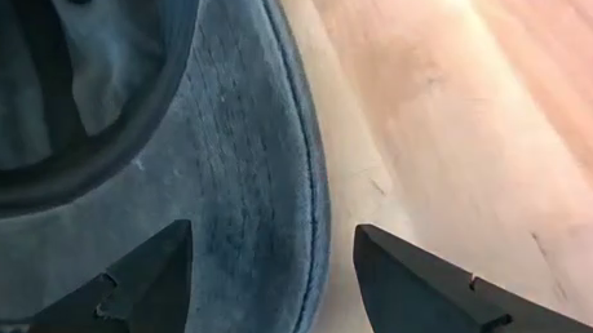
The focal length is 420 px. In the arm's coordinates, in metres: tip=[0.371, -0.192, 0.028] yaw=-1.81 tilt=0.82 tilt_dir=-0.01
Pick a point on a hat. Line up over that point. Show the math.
Hat: at (69, 106)
Spot straight below the gripper: (283, 248)
Gap right in the picture: about -0.077 m
Gap up in the picture: about 0.058 m
Picture right, in the arm's axes = (cos(yaw), sin(yaw)) = (cos(-1.81), sin(-1.81)) = (-0.237, -0.972)
Picture up, in the arm's axes = (-sin(yaw), cos(yaw)) = (0.972, -0.237)
Move = gap right * picture right + gap up * picture up = -0.077 * (-0.237, -0.972) + 0.058 * (0.972, -0.237) = (0.075, 0.061) m
New position = tip + move = (0.371, -0.192) + (0.075, 0.061) = (0.446, -0.131) m
Length of the move = sqrt(0.075^2 + 0.061^2) = 0.097 m
Lined up already (within 0.02 m)? 0.097 >= 0.02, so no
